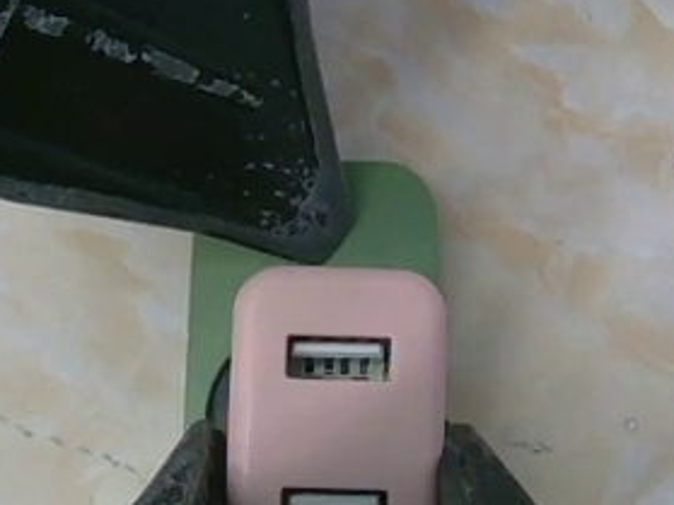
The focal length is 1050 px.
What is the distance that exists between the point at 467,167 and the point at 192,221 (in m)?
0.074

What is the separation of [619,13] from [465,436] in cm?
12.6

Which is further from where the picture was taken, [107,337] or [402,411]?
[107,337]

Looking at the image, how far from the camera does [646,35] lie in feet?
0.736

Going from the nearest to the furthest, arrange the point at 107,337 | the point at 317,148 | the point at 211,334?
the point at 317,148, the point at 211,334, the point at 107,337

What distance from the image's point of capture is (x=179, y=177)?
16.3 centimetres

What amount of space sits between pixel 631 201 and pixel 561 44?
0.123 feet

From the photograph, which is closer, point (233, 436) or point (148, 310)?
point (233, 436)

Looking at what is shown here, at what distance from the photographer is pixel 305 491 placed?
0.123 meters

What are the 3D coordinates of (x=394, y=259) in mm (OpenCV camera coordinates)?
(12, 2, 204)

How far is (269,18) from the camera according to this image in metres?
0.155

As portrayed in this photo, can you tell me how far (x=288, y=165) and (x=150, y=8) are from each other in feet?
0.128

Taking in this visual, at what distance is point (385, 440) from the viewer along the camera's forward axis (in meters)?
0.122

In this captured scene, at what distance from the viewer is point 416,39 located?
0.751 ft

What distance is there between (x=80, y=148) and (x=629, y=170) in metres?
0.120

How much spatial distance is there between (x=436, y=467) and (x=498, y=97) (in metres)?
0.119

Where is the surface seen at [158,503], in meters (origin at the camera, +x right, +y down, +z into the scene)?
(-0.019, 0.027, 0.110)

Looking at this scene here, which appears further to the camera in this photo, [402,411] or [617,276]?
[617,276]

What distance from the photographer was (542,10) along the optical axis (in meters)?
0.228

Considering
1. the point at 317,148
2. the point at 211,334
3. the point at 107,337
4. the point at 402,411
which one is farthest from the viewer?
the point at 107,337

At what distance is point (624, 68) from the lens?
0.223 metres

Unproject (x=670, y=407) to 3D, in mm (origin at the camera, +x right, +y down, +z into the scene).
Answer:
(68, 31, 208)

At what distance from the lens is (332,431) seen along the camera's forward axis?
12.3cm
